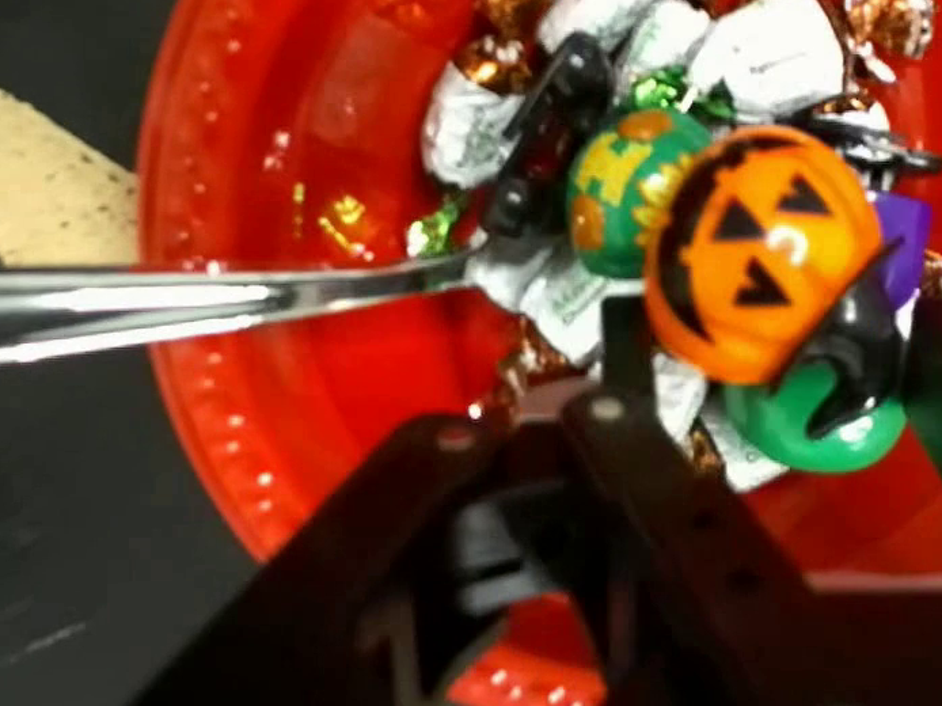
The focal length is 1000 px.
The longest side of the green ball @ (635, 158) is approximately 2.9 cm.
